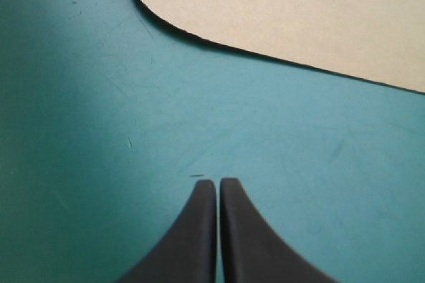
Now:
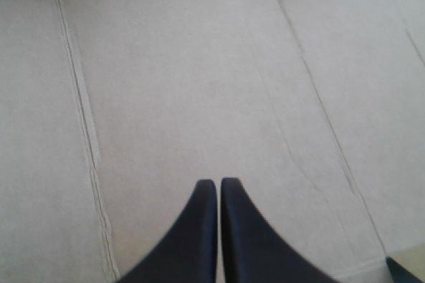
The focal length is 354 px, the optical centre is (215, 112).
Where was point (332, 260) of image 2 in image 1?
[317, 148]
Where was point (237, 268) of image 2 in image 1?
on the gripper
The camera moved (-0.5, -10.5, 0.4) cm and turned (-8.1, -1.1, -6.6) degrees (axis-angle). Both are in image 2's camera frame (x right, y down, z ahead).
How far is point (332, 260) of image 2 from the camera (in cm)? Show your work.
Same point in image 1: (317, 148)
Lens distortion: small
With the camera's turn undone = (317, 148) rotated by (8.1, 1.1, 6.6) degrees = (322, 110)
Parallax in y = 110 - 260 = -150 px
Pixels from centre = 110 - 112 = -2 px
Depth = (focal length * move down - pixels from centre * move ahead) / parallax = (354 * (-10.5) - (-2) * 0.4) / (-150) = (-3717 - (-0.8)) / (-150) = -3716.2 / (-150) = 24.8 cm
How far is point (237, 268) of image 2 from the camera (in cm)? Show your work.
Same point in image 1: it moves with the camera, so can't triangulate
Estimated depth ~ 6.8 cm
